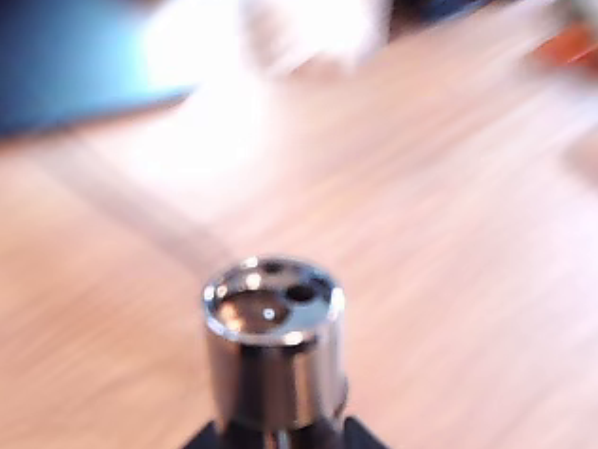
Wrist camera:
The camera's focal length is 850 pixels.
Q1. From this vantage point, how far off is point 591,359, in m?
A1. 0.359 m or so.

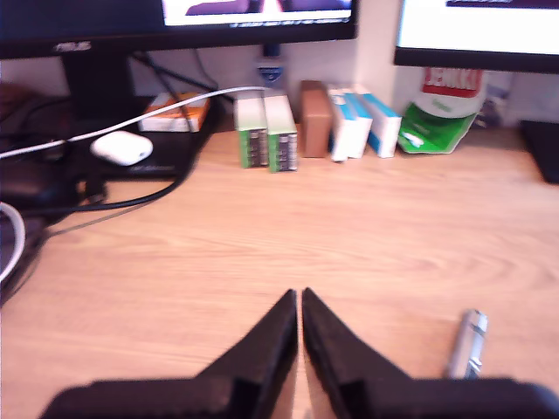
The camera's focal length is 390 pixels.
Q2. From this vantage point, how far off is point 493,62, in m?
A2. 0.423 m or so.

